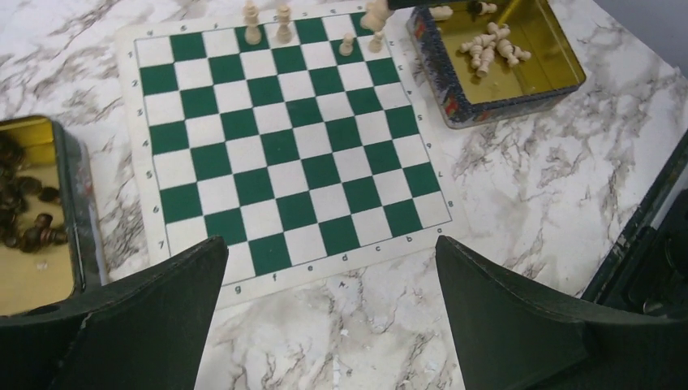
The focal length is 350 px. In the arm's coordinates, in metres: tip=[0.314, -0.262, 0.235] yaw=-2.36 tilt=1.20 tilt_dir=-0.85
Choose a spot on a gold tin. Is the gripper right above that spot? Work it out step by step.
Gold tin: pixel (46, 275)
Where the gripper would land: (302, 287)
Offset right in the image ≈ -0.233 m
Offset up in the image ≈ 0.006 m
Image right, in the arm's axes = (cos(yaw), sin(yaw)) = (cos(-2.36), sin(-2.36)) = (-0.710, -0.704)
Image up, in the arm's axes = (-sin(yaw), cos(yaw)) = (0.704, -0.710)
Move = offset right × image right + offset up × image up = -0.233 × (-0.710, -0.704) + 0.006 × (0.704, -0.710) = (0.170, 0.160) m
Goal = tip + move = (0.314, -0.262) + (0.170, 0.160) = (0.484, -0.102) m
Length of the move = √(0.170² + 0.160²) = 0.233 m
Lined up (within 0.02 m)? 0.233 ≥ 0.02, so no
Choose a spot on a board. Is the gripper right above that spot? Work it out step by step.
Board: pixel (287, 152)
Where the gripper would land: (302, 287)
Offset right in the image ≈ -0.022 m
Offset up in the image ≈ 0.145 m
Image right, in the arm's axes = (cos(yaw), sin(yaw)) = (cos(-2.36), sin(-2.36)) = (-0.710, -0.704)
Image up, in the arm's axes = (-sin(yaw), cos(yaw)) = (0.704, -0.710)
Move = offset right × image right + offset up × image up = -0.022 × (-0.710, -0.704) + 0.145 × (0.704, -0.710) = (0.118, -0.087) m
Goal = tip + move = (0.314, -0.262) + (0.118, -0.087) = (0.432, -0.349) m
Length of the move = √(0.118² + (-0.087)²) = 0.147 m
Lined up (within 0.02 m)? 0.147 ≥ 0.02, so no
